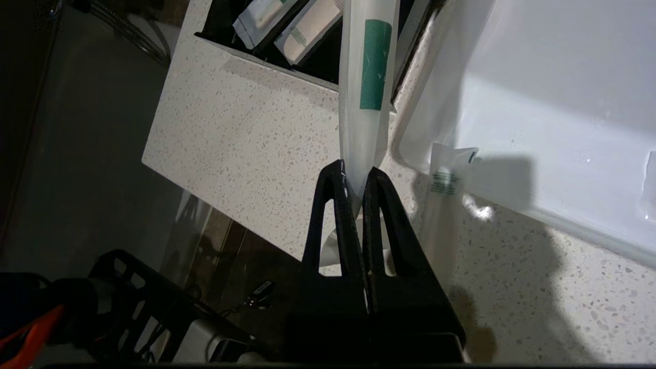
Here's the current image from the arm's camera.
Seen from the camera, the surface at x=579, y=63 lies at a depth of 10 inches.
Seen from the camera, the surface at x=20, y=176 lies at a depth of 43 inches.
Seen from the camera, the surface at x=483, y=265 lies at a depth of 11 inches.
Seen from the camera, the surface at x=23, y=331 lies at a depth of 15 inches.
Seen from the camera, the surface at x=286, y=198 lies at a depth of 14 inches.
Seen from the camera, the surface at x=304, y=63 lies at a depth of 13 inches.
